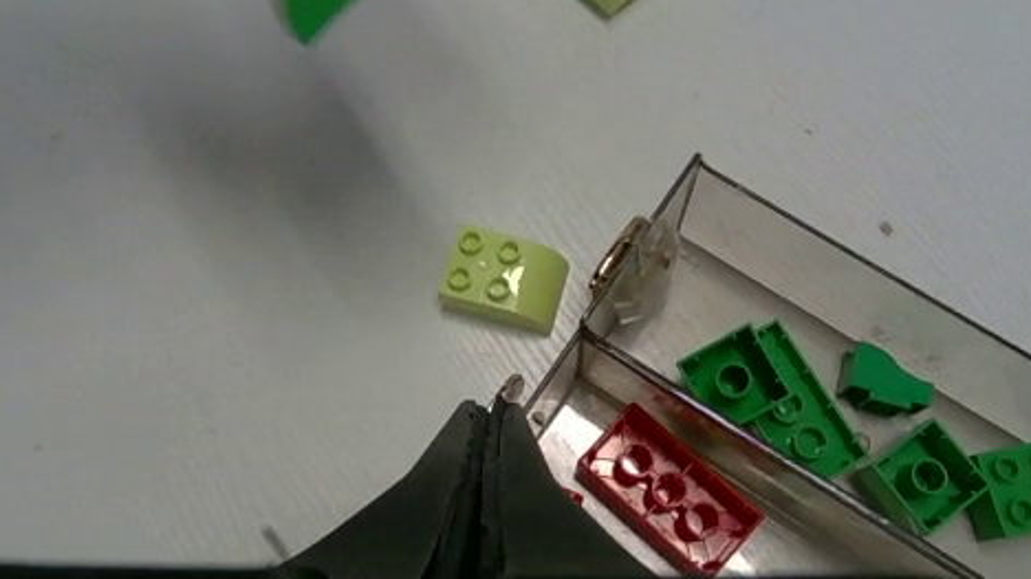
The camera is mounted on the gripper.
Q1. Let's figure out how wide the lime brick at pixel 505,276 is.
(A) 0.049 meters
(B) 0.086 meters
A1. (A)

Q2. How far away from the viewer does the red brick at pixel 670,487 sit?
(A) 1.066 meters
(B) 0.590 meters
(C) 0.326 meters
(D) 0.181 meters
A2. (C)

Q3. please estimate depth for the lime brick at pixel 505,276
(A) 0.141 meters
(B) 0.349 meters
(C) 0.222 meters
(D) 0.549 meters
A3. (B)

